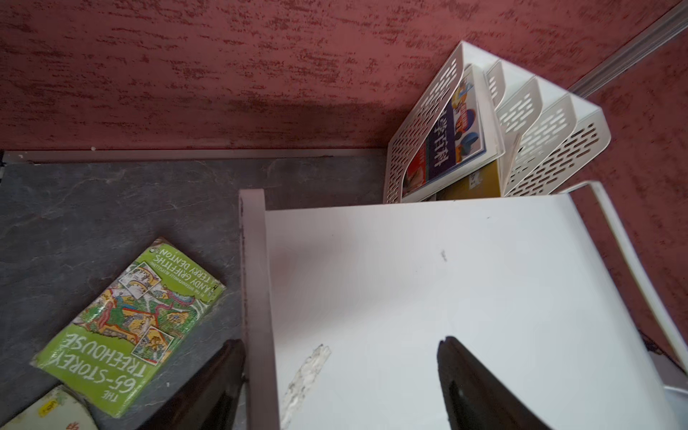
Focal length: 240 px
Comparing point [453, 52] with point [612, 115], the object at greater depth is point [612, 115].
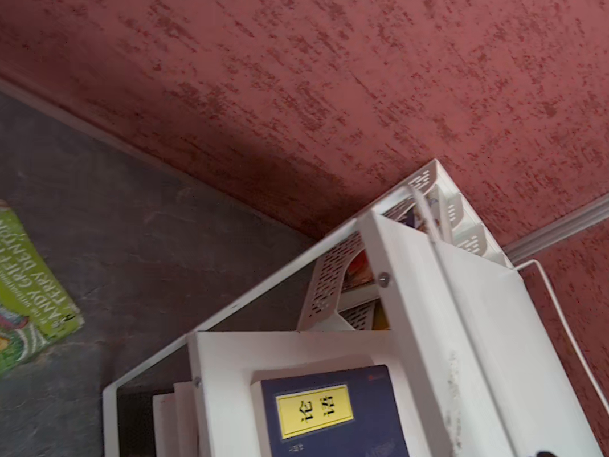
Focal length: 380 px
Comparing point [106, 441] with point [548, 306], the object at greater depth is point [548, 306].
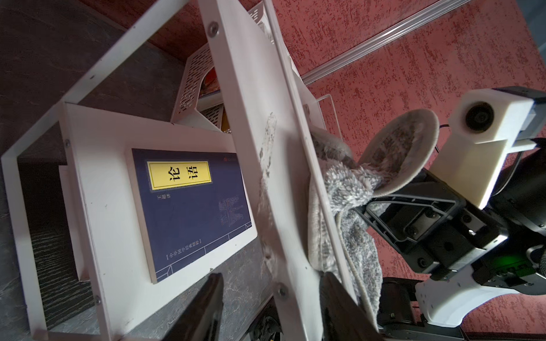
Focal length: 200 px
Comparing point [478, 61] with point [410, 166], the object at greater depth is point [478, 61].
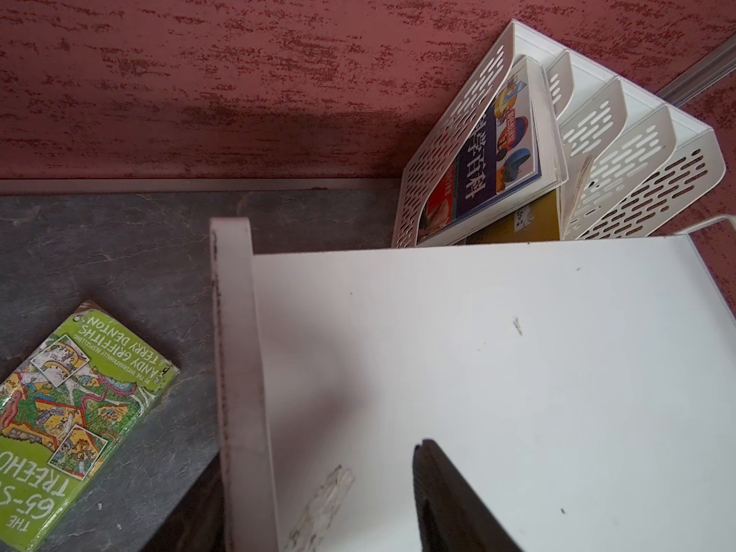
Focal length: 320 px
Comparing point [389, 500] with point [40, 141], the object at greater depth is point [40, 141].
